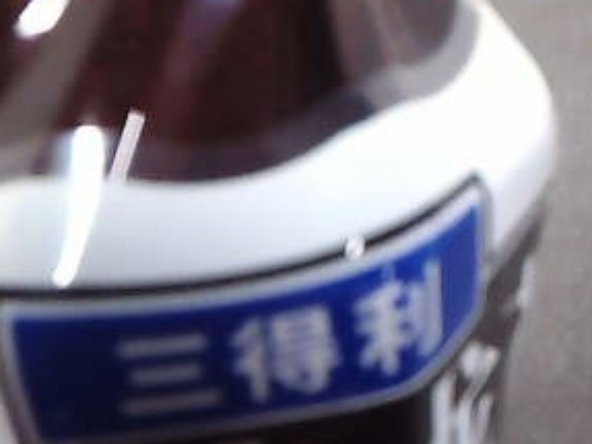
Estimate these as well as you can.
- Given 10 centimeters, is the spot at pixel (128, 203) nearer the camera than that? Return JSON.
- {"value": true}
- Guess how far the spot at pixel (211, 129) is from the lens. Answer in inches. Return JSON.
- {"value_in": 2.5}
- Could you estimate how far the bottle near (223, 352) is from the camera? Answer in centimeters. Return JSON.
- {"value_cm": 6.1}
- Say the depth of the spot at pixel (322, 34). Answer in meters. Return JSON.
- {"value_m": 0.067}
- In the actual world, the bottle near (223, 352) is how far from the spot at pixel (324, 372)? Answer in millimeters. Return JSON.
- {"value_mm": 7}
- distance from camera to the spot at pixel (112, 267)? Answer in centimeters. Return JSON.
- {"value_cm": 6.0}
